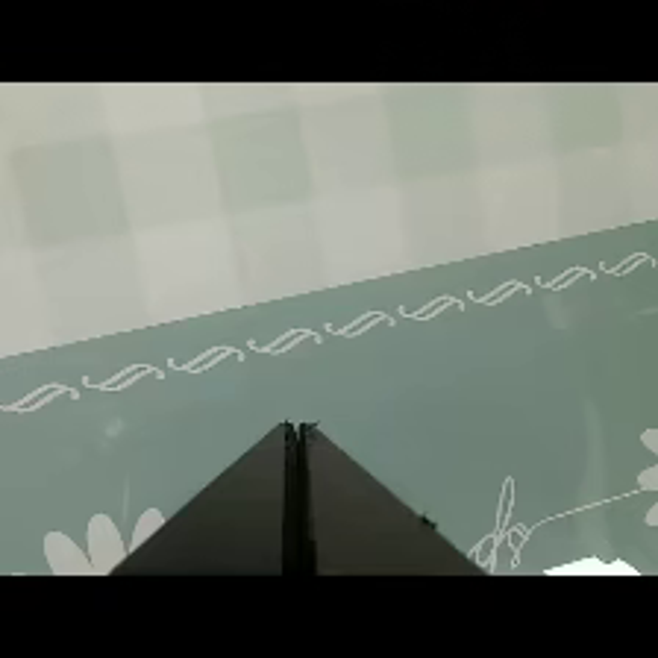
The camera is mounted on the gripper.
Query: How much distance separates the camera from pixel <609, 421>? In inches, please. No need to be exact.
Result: About 14 in.
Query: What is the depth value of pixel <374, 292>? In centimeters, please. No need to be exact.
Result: About 32 cm.
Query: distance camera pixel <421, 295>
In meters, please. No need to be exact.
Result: About 0.32 m.
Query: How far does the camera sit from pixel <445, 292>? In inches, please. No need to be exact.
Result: About 13 in.
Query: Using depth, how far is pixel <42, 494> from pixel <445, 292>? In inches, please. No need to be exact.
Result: About 8 in.
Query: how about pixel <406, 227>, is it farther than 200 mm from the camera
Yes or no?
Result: Yes.
